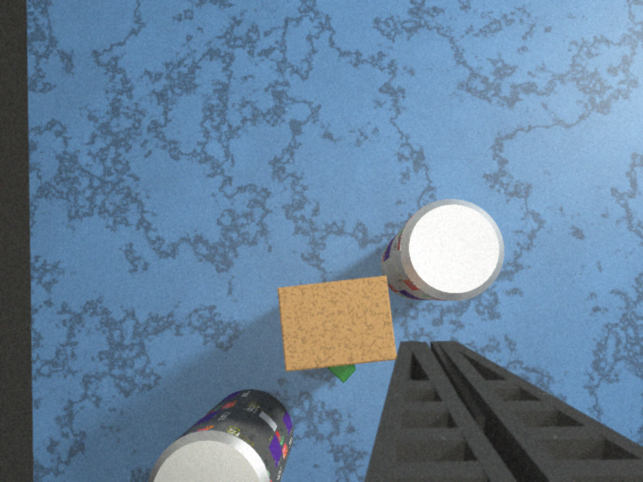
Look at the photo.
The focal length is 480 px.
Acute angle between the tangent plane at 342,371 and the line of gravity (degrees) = 90
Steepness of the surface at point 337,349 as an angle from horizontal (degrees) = 0
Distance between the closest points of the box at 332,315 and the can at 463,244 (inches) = 0.4
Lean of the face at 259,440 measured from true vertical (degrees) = 0
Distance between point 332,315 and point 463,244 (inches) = 3.0
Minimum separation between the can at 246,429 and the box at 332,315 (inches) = 1.8
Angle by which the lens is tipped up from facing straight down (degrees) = 7
